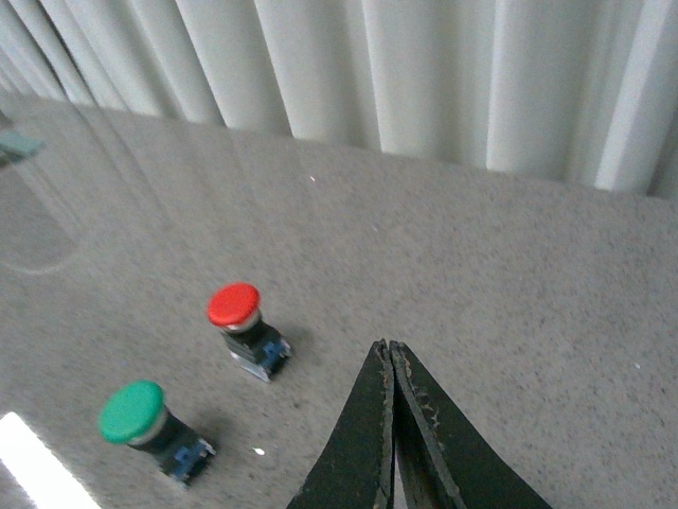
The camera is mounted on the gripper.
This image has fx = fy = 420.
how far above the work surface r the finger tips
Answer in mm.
195
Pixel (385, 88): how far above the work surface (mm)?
88
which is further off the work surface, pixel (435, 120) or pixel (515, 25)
pixel (515, 25)
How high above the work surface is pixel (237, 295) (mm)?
80
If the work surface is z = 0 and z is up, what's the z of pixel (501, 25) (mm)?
152
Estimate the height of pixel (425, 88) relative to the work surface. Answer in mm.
81
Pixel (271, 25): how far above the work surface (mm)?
160
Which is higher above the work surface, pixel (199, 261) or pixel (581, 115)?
pixel (581, 115)
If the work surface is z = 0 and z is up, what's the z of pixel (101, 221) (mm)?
0
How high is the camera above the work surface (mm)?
280
